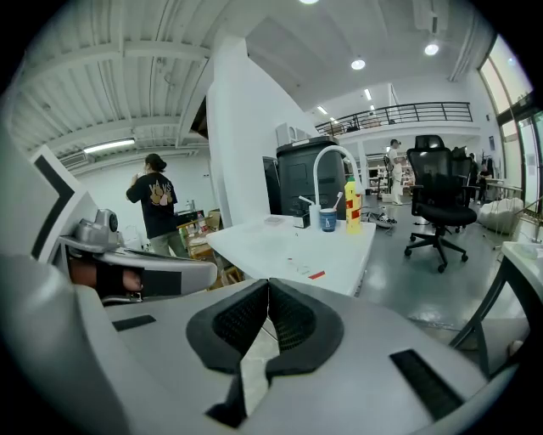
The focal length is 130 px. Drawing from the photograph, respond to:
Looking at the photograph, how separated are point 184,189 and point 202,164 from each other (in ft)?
3.24

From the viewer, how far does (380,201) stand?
2.92 metres

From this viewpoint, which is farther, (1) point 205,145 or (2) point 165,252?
(1) point 205,145

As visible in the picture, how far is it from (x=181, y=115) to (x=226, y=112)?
7.096 feet

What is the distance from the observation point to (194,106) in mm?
1644

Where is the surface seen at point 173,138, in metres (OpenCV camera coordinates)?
(-2.683, -2.134, 2.724)

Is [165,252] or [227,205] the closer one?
[165,252]

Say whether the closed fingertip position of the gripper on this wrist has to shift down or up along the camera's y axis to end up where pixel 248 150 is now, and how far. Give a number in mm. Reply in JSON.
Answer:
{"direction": "up", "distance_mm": 503}

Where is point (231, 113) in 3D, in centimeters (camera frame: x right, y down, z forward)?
(-26.3, -68.9, 70.5)

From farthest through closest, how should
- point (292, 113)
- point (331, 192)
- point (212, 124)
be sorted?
point (292, 113), point (212, 124), point (331, 192)

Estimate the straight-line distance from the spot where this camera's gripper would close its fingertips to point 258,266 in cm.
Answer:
25.6

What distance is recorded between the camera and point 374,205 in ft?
8.62

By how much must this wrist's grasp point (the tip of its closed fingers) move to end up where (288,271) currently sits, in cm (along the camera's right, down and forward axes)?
(5.3, 8.6, 19.7)

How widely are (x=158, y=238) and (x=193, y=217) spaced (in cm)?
60.2

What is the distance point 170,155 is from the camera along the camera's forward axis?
3116mm

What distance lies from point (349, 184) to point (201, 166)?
14.398 feet

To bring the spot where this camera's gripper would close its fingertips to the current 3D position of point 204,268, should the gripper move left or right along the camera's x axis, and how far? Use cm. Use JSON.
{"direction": "left", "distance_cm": 5.3}

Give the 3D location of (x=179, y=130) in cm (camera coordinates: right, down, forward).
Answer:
(-205.6, -193.4, 221.1)

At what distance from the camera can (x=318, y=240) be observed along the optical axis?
46.3 centimetres

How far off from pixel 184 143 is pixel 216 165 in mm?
2707

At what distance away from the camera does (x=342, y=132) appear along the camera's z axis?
4.46m

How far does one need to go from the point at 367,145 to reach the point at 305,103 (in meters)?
2.89

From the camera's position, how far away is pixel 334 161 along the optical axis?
33.24 inches

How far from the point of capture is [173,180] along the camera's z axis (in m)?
3.24

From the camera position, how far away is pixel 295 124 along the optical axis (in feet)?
8.30

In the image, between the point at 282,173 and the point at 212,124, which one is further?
the point at 212,124

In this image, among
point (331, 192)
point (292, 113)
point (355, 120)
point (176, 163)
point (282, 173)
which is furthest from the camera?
point (355, 120)
